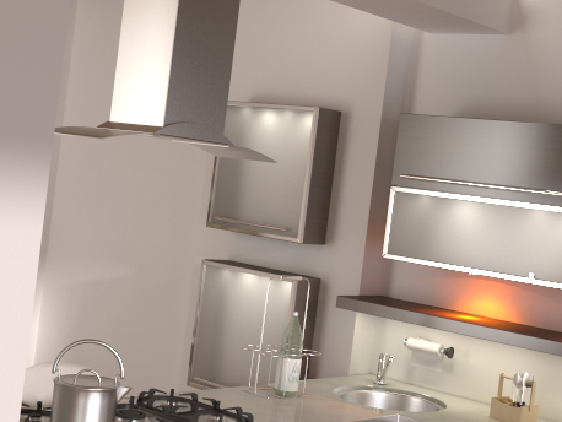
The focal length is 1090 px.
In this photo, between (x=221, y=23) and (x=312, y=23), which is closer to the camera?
(x=221, y=23)

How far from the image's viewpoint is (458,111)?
15.1 ft

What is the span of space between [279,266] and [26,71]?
240 centimetres

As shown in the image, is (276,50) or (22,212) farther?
(276,50)

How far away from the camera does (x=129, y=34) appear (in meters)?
3.38

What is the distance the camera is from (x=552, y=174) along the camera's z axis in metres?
3.92

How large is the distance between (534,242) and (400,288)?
0.91 metres

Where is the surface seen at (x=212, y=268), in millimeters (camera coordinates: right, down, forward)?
(-312, 264, 5101)

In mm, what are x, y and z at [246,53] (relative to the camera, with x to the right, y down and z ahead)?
(-166, -759, 5267)

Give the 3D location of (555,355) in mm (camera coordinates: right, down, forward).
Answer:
(1081, 569, 4222)

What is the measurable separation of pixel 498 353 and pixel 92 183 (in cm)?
278

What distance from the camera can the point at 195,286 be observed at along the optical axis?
541 centimetres

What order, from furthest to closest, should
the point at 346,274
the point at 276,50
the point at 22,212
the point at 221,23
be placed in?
the point at 276,50 → the point at 346,274 → the point at 221,23 → the point at 22,212

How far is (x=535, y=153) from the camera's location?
398 cm

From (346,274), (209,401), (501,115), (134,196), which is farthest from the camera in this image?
(134,196)

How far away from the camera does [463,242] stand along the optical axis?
13.7 ft

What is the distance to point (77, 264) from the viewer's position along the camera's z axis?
628 cm

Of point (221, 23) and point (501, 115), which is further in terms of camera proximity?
point (501, 115)

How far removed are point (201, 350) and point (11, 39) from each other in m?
2.60

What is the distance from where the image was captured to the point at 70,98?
21.1 ft

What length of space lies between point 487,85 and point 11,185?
2334mm

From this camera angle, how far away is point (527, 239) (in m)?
3.99

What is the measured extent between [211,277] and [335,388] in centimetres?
97
